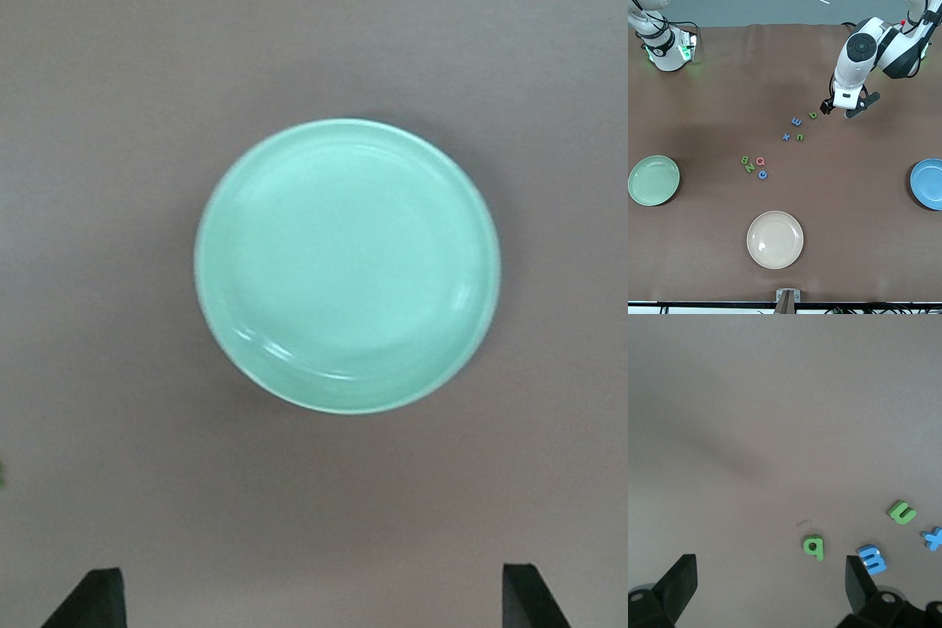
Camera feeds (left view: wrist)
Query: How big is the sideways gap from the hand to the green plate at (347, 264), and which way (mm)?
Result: 8 to the right
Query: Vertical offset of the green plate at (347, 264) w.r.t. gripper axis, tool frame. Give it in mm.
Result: 82 up
